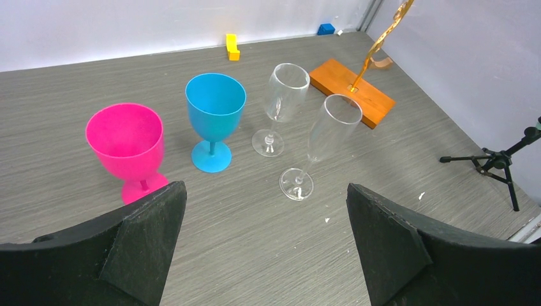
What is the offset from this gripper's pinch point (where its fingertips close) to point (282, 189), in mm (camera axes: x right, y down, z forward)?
(25, 47, 365)

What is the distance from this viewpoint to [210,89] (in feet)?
1.40

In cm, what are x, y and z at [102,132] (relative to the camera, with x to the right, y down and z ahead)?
(-21.3, -2.7, 34.7)

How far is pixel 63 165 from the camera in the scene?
1.475ft

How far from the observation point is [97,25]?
55.8 centimetres

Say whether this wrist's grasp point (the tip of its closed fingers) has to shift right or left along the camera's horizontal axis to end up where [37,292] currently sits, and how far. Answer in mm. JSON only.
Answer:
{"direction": "left", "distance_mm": 46}

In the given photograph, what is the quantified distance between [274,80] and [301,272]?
30.4 cm

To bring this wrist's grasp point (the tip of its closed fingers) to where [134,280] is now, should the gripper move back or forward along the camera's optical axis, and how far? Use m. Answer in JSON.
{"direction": "back", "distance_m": 0.057}

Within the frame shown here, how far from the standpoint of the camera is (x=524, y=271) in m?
0.05

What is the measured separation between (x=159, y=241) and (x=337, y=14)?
922 millimetres

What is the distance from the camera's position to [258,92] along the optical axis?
64.7cm

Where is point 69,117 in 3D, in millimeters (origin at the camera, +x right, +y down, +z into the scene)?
(-371, -67, 502)

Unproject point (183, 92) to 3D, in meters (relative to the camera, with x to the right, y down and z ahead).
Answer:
(-0.189, -0.134, 0.598)

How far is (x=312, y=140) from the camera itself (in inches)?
16.01

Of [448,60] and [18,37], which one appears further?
[448,60]

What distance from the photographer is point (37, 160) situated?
0.45 m

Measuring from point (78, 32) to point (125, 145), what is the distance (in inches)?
13.28

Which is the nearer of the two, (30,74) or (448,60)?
(30,74)

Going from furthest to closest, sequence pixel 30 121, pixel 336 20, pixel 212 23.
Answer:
pixel 336 20, pixel 212 23, pixel 30 121

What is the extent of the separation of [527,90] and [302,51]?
0.54 meters

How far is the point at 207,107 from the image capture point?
450mm

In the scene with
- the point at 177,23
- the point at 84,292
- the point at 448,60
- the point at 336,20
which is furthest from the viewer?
the point at 336,20

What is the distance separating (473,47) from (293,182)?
0.60m

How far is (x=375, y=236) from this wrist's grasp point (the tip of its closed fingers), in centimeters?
6.2

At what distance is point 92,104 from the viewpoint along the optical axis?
0.53 m

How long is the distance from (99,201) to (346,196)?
430mm

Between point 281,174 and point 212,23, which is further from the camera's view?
point 212,23
